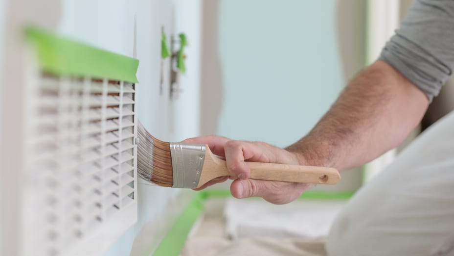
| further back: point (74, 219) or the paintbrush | the paintbrush |
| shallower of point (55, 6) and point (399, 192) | point (55, 6) |
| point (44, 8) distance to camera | 66 centimetres |
